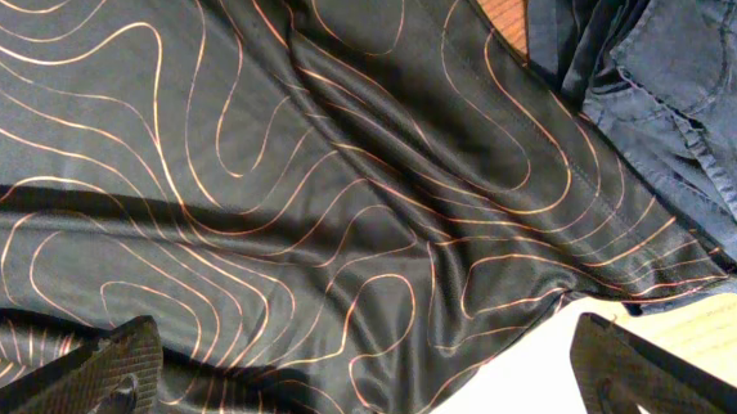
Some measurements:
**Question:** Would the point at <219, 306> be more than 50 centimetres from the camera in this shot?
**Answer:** no

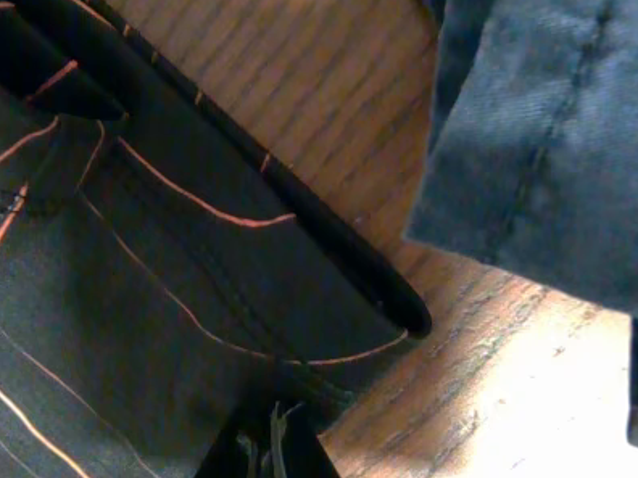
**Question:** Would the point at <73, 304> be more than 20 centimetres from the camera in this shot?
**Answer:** no

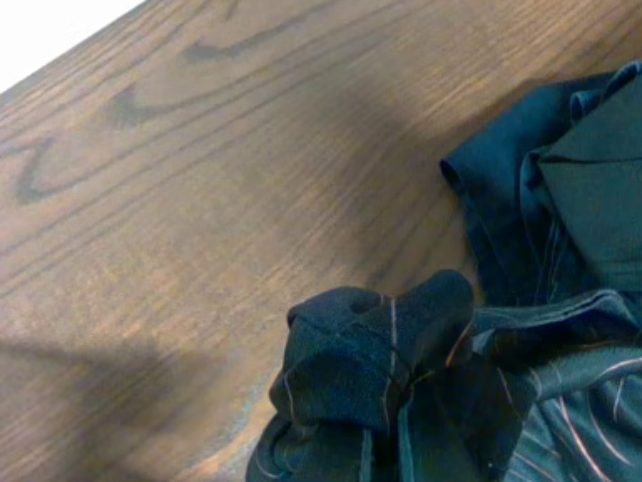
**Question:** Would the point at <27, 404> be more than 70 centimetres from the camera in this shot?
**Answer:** no

